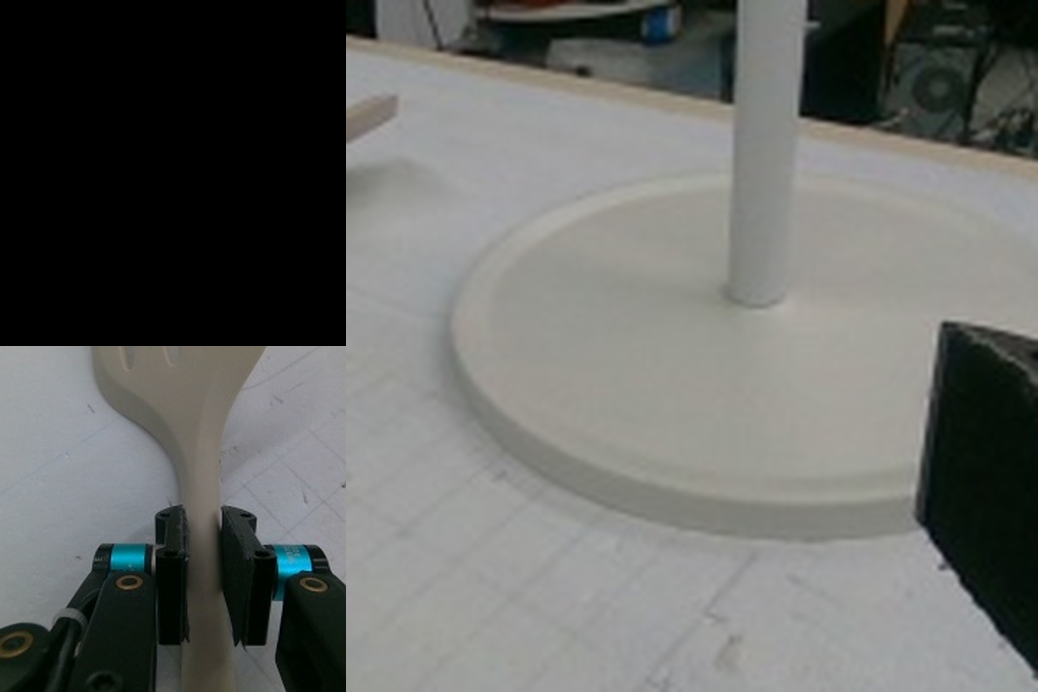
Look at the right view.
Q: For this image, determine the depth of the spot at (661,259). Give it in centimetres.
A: 34.7 centimetres
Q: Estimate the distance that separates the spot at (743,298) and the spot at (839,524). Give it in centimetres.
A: 9.8 centimetres
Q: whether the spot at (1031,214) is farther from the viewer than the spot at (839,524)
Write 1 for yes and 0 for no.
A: 1
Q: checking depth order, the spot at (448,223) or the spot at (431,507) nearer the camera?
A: the spot at (431,507)
